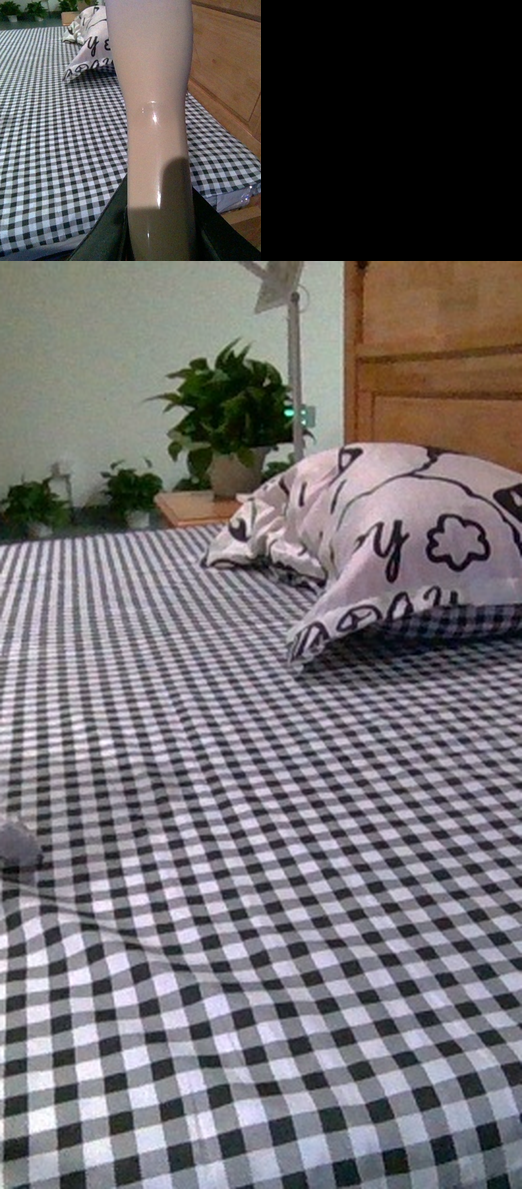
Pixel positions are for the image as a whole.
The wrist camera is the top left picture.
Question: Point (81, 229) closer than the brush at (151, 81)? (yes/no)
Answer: no

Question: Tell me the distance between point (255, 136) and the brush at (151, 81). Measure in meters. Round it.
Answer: 0.48 m

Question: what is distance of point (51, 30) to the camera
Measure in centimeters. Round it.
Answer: 149 cm

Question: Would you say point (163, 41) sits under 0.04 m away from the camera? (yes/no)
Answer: no

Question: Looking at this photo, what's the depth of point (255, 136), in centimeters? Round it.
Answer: 48 cm

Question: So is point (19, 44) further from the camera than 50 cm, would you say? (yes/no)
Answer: yes

